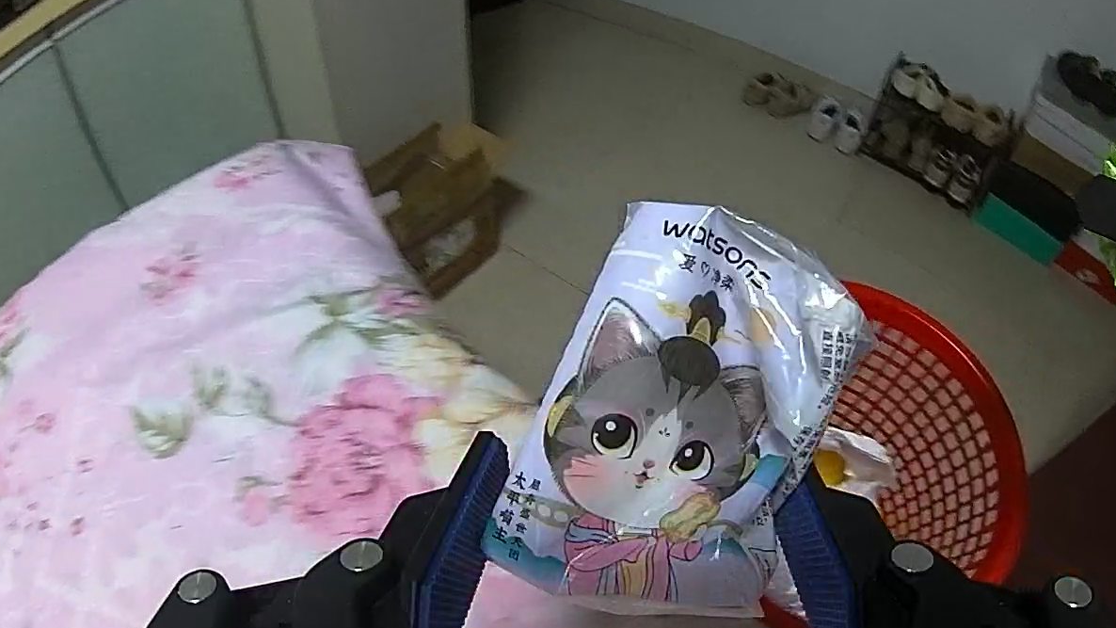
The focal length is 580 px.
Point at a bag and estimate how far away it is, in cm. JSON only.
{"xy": [713, 351], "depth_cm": 9.3}
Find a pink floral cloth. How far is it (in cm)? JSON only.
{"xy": [232, 381], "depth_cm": 22.3}
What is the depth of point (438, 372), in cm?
24.4
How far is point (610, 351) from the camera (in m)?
0.095
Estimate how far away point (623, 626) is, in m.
0.179
